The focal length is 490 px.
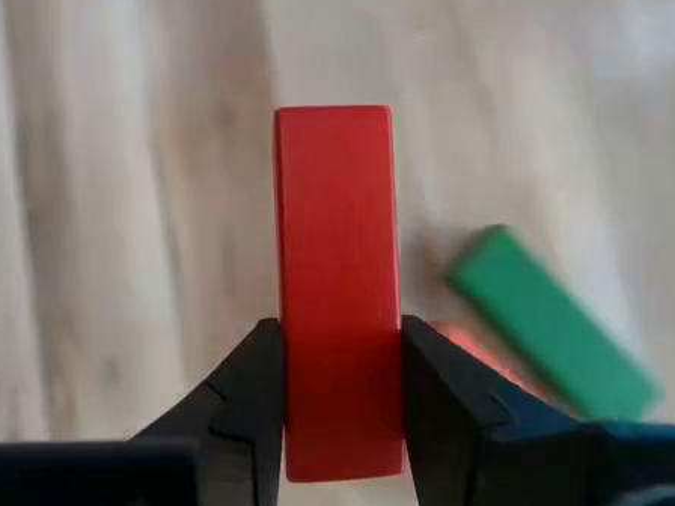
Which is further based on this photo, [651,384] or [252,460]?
[651,384]

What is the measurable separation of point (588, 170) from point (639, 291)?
4.7cm

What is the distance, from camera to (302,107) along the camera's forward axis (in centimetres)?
9.8

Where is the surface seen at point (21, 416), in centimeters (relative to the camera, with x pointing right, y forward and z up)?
(-9.8, 14.1, -5.1)

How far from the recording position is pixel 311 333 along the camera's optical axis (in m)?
0.093

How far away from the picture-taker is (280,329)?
0.098 metres

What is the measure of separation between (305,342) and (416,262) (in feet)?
0.283

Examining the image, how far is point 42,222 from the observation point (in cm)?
14.9

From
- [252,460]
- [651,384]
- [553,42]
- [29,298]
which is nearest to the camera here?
[252,460]

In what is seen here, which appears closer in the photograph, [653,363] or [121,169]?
[121,169]

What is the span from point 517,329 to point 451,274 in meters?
0.026

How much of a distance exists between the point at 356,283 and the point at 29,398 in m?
0.117

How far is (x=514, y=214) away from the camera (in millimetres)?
180

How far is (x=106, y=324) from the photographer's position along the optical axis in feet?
0.490

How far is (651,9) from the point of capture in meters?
0.200

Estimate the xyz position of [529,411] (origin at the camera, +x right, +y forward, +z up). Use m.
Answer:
(0.025, 0.068, -0.021)

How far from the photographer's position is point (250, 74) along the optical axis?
6.60 inches

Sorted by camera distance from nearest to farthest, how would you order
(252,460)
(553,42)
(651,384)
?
(252,460), (651,384), (553,42)

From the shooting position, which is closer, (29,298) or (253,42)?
(29,298)

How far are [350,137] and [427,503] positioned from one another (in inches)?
2.60

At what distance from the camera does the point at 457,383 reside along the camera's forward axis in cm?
7.5

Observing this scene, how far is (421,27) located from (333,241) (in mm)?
121

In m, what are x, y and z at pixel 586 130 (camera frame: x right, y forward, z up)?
(0.091, 0.189, 0.045)
